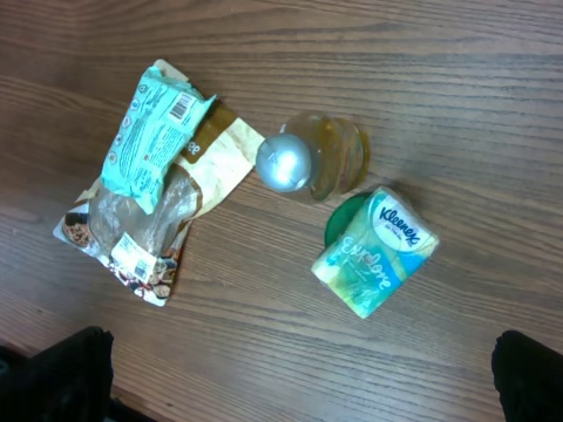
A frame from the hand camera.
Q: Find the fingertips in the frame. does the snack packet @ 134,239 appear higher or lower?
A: higher
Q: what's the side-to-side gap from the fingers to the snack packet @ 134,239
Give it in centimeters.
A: 18.6 centimeters to the left
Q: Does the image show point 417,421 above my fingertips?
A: no
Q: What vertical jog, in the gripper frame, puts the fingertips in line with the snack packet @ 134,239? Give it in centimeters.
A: 12.1 centimeters down
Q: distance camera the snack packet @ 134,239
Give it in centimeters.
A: 39.3 centimeters
